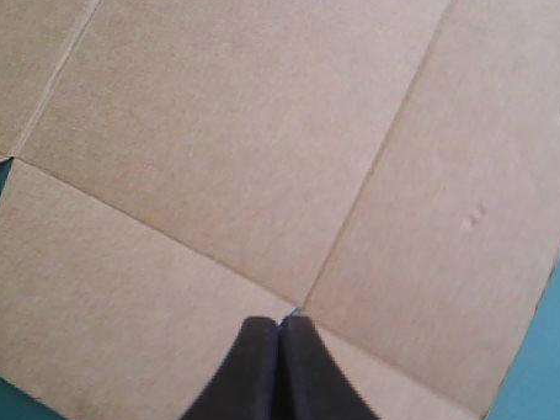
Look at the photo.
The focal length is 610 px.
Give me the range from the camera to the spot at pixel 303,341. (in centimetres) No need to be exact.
Roughly 11 cm
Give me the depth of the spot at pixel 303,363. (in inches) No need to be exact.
Roughly 4 in
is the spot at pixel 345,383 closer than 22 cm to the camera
Yep
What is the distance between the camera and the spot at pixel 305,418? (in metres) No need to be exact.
Roughly 0.08 m
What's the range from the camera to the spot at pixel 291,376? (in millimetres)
Roughly 96 mm
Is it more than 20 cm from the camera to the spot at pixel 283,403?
Nope
